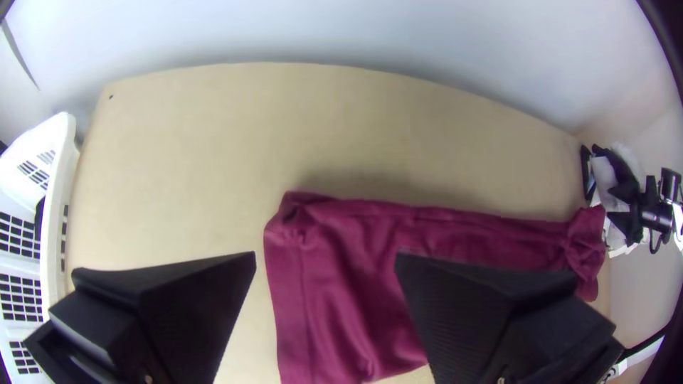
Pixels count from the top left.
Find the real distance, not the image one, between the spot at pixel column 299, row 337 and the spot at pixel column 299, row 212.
About 3.6 inches
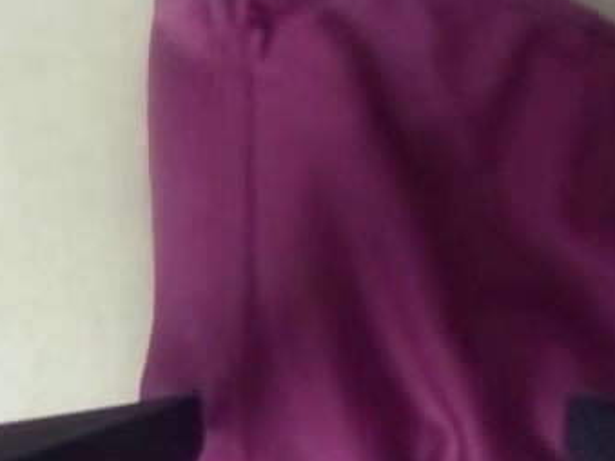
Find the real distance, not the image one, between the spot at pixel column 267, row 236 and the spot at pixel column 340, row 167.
About 0.9 inches
